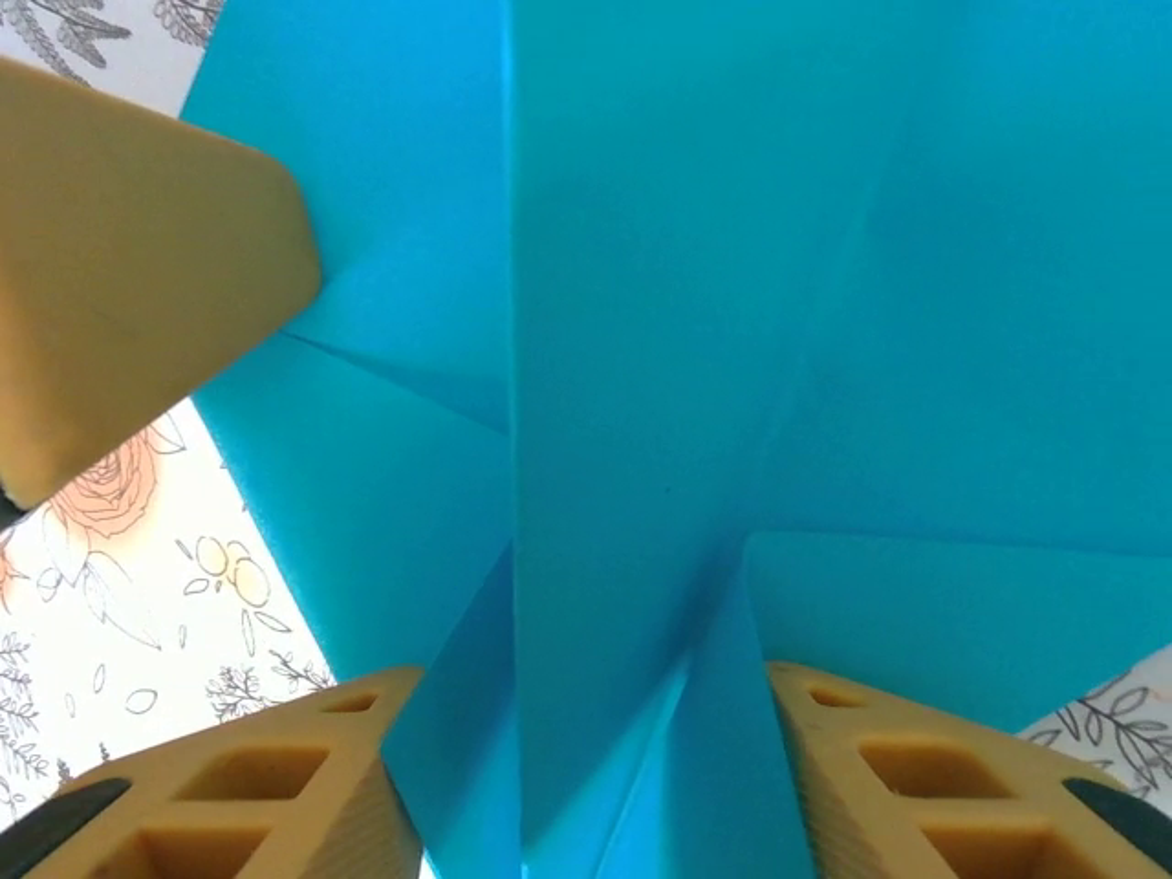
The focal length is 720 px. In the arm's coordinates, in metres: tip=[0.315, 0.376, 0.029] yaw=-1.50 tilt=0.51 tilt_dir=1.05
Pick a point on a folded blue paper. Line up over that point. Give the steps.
Folded blue paper: pixel (733, 275)
Going straight down, the gripper lands at: (592, 701)
Offset right in the image ≈ 0.016 m
Offset up in the image ≈ 0.054 m
Image right, in the arm's axes = (cos(yaw), sin(yaw)) = (cos(-1.50), sin(-1.50)) = (0.071, -0.997)
Image up, in the arm's axes = (-sin(yaw), cos(yaw)) = (0.997, 0.071)
Move = offset right · image right + offset up · image up = 0.016 · (0.071, -0.997) + 0.054 · (0.997, 0.071) = (0.055, -0.012) m
New position = tip + move = (0.315, 0.376) + (0.055, -0.012) = (0.370, 0.364) m
Distance to move = √(0.055² + (-0.012)²) = 0.056 m
Already lined up (within 0.02 m)? 0.056 ≥ 0.02, so no
